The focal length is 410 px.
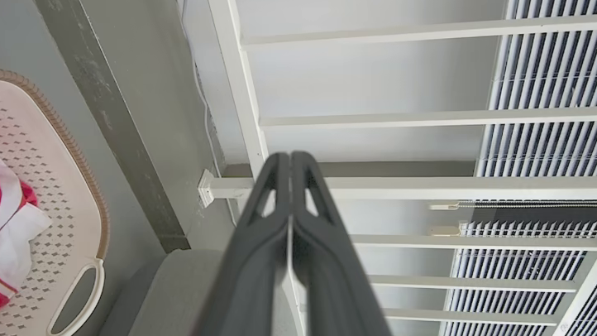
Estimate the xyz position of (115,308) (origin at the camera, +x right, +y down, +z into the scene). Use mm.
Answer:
(-323, 247, 704)

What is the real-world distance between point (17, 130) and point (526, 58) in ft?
2.766

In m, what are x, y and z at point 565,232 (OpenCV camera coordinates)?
(0.699, 0.167, 1.088)

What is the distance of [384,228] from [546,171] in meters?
0.454

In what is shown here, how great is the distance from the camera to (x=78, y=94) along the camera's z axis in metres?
0.654

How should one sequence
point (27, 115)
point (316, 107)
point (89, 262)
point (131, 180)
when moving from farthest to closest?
point (316, 107) > point (131, 180) > point (89, 262) > point (27, 115)

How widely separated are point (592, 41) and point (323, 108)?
23.45 inches

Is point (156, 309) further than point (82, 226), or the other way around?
point (156, 309)

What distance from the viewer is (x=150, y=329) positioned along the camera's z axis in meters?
0.635

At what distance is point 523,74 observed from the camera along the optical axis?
2.599 ft

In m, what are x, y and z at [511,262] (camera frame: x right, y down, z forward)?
(0.599, 0.265, 1.177)

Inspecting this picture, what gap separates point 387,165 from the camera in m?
1.185

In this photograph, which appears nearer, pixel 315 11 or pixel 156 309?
pixel 156 309

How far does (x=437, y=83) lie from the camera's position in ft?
3.333

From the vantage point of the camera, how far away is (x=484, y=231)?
1134 mm

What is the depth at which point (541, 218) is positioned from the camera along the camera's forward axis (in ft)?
3.517

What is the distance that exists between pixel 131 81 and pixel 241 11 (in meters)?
0.366

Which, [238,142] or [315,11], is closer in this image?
[315,11]

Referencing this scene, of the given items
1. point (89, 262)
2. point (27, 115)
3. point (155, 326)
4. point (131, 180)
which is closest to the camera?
point (27, 115)

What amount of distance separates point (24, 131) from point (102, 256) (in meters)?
0.183

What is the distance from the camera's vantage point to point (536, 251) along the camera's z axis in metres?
1.131

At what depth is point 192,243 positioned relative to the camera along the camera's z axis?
0.946m

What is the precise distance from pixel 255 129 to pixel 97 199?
0.398 meters
